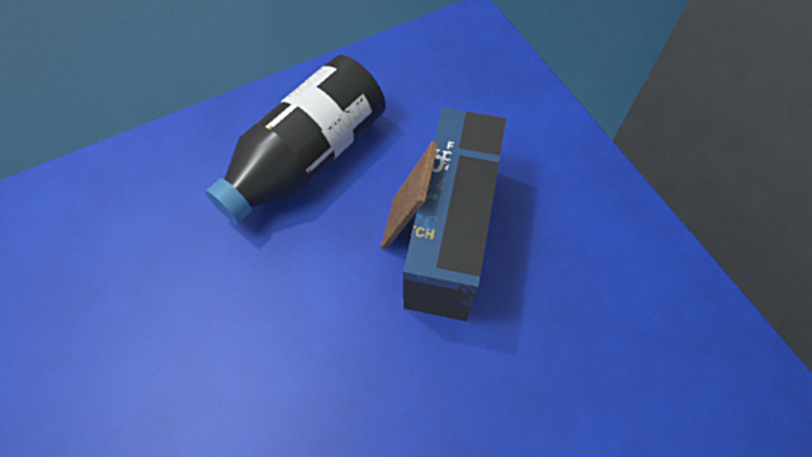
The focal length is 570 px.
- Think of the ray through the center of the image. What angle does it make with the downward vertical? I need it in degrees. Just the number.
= 27
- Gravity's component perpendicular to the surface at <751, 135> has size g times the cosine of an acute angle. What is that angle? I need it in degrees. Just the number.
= 90
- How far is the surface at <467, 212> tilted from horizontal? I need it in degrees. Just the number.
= 0
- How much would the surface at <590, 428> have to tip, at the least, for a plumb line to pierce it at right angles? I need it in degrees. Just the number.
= 0
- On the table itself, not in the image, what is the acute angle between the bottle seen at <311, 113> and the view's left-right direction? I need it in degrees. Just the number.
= 50
